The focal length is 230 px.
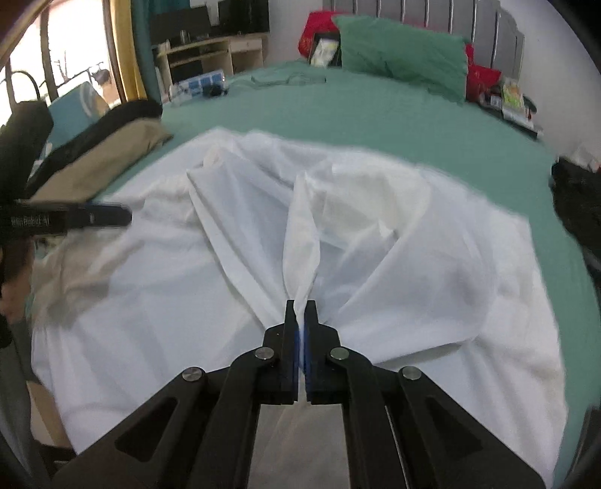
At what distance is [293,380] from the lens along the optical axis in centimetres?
6.8

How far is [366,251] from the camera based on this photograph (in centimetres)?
14.4

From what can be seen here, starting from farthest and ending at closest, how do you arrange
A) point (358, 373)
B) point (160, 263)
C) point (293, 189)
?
point (293, 189), point (160, 263), point (358, 373)

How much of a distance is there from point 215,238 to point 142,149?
0.23m

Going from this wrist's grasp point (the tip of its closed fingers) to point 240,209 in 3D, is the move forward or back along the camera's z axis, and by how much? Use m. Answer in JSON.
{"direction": "forward", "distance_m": 0.035}

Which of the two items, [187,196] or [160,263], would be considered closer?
[160,263]

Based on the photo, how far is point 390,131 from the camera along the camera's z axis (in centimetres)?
30.8

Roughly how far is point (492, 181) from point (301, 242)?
0.31 metres

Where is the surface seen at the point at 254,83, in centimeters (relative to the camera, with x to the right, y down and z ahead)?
(-14.1, -50.4, 55.8)

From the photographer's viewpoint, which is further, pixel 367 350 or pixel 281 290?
pixel 281 290

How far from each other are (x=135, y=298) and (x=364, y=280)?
156mm

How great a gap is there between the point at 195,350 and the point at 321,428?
8.2cm

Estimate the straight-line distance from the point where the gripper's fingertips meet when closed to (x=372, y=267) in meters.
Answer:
0.05

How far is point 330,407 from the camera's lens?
0.10 meters

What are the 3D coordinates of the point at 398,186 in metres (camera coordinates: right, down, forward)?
(0.077, -0.051, 0.167)

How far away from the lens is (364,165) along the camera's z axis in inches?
7.30

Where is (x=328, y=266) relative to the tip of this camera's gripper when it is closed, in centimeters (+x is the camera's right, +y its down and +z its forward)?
(1.6, -2.7, 0.9)

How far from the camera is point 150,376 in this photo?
0.10 meters

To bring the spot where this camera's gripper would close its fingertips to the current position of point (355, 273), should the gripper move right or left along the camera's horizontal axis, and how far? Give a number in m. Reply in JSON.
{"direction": "right", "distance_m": 0.032}

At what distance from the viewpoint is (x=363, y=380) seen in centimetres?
6.2

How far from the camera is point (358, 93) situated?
459 mm

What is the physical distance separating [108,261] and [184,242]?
7.6cm

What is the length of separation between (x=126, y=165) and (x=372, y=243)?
1.041 ft

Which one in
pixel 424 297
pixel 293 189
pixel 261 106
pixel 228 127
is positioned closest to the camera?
pixel 424 297

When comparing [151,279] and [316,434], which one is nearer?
[316,434]

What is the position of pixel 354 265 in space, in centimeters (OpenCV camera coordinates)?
(3.3, 1.0, 13.9)

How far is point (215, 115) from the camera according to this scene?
37.7cm
